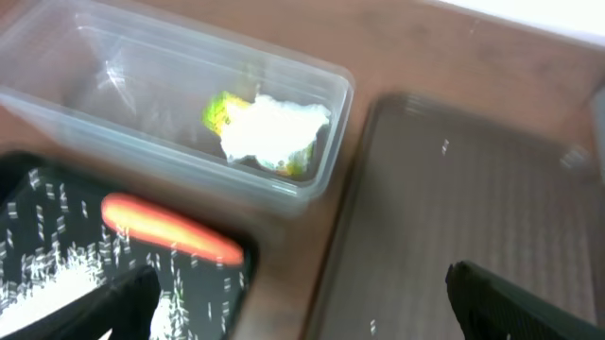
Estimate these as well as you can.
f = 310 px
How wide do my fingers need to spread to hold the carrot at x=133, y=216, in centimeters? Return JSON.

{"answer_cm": 3.1}

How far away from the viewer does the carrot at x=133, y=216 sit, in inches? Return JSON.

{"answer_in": 11.1}

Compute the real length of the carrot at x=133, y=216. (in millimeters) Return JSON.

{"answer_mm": 140}

